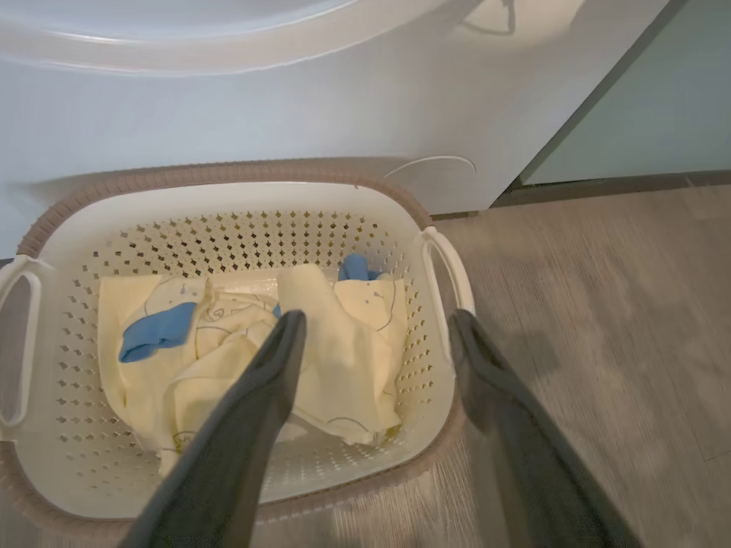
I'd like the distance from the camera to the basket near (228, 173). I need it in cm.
28.8cm.
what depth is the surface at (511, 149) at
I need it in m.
0.335m.
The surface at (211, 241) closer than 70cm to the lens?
Yes.
